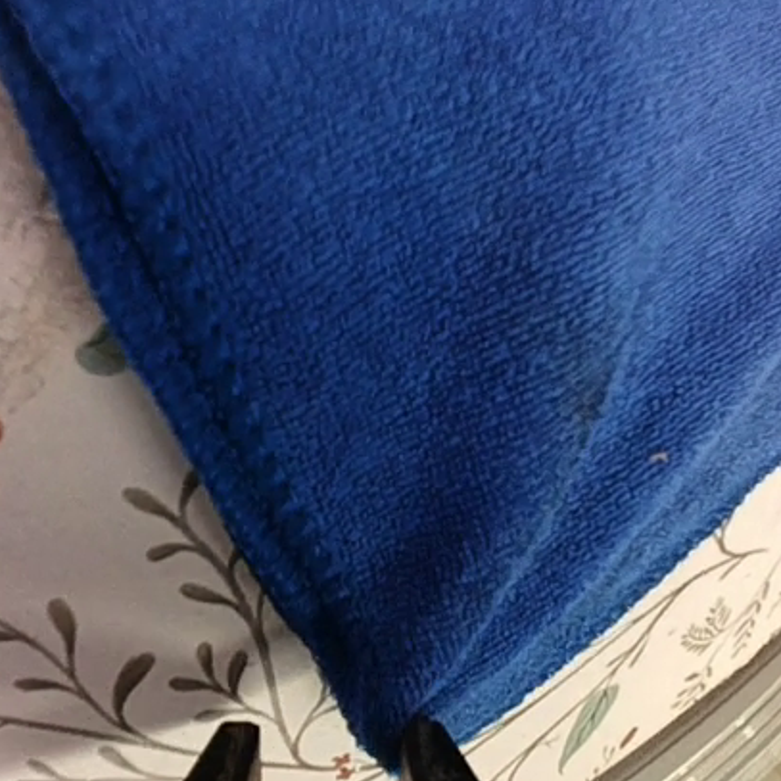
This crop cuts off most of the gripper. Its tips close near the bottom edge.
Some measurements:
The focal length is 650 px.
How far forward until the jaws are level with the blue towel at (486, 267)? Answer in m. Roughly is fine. Approximately 0.02 metres.
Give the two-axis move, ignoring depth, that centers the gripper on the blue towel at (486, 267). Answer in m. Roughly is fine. Slide 0.02 metres to the right and 0.07 metres up.
